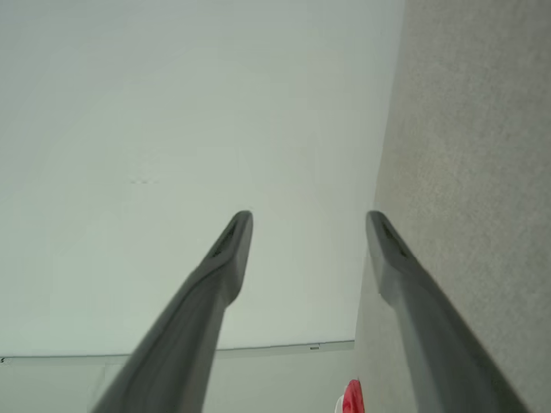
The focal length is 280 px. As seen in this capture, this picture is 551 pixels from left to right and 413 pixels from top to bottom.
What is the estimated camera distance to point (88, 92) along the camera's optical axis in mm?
541

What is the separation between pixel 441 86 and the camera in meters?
0.176

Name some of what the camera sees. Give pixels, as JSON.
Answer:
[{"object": "garment", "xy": [353, 395]}]

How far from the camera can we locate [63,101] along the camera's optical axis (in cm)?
54.9

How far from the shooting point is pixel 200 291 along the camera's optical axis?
0.080 metres

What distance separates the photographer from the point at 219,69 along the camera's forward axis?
0.513 meters

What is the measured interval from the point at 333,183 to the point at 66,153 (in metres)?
0.550

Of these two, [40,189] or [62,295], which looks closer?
[40,189]

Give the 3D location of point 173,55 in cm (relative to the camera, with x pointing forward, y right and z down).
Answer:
(50.9, -18.0, -26.8)

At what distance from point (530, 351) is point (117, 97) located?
2.142 feet

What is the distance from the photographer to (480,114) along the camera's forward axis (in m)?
0.141

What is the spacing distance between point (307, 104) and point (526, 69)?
1.455ft

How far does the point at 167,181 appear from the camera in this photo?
2.040 ft

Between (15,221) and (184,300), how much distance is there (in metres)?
0.826

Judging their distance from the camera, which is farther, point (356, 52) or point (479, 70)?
point (356, 52)

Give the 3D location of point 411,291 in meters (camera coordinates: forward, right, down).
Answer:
(0.071, 0.036, 0.023)

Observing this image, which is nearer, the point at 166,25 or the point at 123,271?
the point at 166,25

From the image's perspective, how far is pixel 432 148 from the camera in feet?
0.625
